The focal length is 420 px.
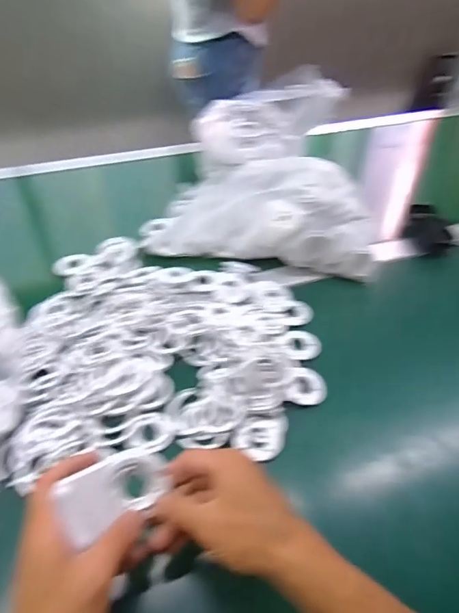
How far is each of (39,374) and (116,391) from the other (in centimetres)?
9.9

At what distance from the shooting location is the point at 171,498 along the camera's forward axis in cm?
33.2

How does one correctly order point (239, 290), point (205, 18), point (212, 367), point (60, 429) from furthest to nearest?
point (205, 18) > point (239, 290) > point (212, 367) > point (60, 429)

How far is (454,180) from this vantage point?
3.913 feet

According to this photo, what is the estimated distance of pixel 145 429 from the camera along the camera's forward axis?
0.440 m

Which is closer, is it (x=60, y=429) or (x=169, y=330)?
(x=60, y=429)

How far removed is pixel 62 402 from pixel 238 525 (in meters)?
0.245

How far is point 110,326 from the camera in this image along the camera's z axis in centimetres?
51.5

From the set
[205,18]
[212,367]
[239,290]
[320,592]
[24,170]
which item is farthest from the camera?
[205,18]

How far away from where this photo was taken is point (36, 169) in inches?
30.68

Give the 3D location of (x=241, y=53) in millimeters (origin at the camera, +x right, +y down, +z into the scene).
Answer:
(35, -751, 1248)

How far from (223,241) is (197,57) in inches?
36.12

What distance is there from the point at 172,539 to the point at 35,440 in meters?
0.179

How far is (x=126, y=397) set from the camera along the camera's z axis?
0.446 metres

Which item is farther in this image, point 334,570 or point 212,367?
point 212,367

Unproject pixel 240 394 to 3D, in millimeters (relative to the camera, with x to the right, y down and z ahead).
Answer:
(12, 93, 448)

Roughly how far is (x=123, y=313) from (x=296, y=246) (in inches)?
10.03

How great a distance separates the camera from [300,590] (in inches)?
10.87

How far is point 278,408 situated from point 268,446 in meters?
0.041

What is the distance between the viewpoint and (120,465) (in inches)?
13.13

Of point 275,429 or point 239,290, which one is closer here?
point 275,429

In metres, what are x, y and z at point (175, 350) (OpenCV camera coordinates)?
(-0.064, 0.052, 0.499)

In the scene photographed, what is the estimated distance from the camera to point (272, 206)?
58.9 centimetres
